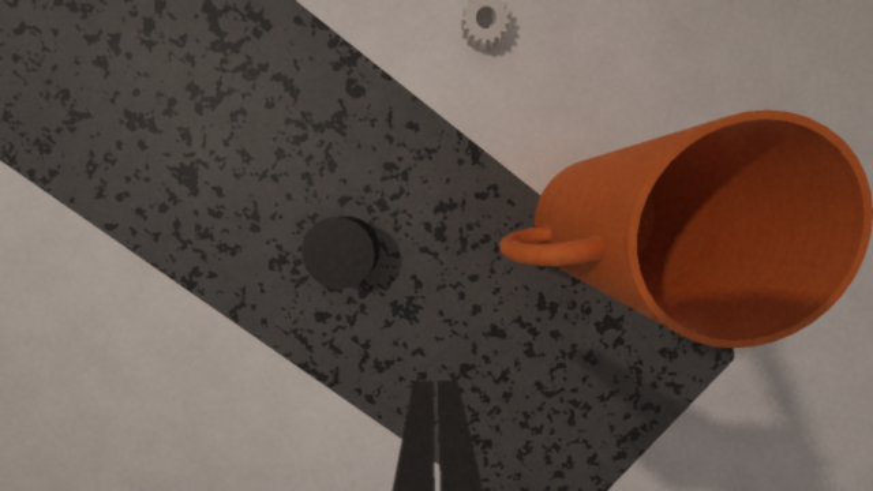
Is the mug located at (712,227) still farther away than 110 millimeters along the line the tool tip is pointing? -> no
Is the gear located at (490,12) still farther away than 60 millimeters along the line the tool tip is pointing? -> yes
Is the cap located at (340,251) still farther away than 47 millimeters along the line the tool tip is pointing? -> yes
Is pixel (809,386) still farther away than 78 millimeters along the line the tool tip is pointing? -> yes
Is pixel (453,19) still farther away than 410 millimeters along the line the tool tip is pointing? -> no
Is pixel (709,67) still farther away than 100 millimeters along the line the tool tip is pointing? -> yes
